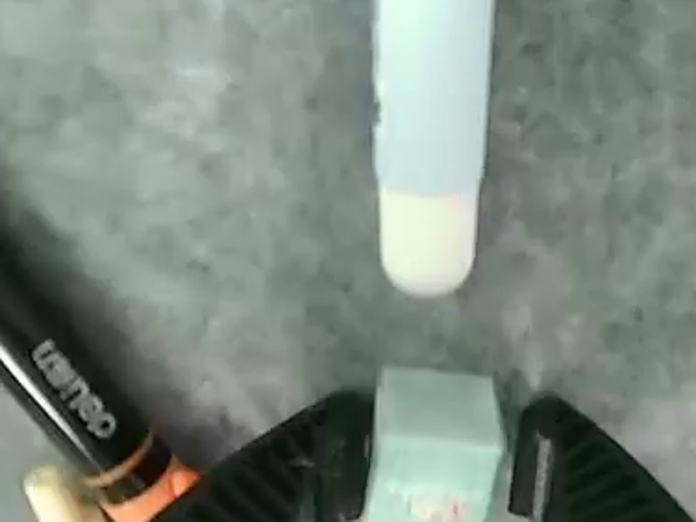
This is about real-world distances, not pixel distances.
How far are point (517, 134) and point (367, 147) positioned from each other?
1.8 cm

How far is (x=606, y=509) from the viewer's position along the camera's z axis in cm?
9.6

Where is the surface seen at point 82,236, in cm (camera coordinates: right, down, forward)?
(-3.3, -0.3, 10.9)

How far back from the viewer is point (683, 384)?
113 millimetres

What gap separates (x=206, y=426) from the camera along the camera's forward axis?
0.123 m

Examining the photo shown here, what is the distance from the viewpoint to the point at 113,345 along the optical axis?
11.7 cm

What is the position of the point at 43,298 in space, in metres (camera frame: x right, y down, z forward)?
(-0.039, 0.005, 0.113)

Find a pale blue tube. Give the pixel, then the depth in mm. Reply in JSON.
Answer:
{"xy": [432, 65], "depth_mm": 85}

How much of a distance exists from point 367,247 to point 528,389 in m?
0.032

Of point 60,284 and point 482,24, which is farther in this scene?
point 60,284

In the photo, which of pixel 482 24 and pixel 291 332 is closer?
pixel 482 24

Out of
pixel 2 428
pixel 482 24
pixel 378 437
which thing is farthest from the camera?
pixel 2 428

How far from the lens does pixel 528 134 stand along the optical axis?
0.321 ft

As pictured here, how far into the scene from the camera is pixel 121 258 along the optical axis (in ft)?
0.362

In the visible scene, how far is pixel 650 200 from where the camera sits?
0.100 metres

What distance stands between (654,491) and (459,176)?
0.151ft

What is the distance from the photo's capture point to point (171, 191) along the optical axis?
0.105 meters

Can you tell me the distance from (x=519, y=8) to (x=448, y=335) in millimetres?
44
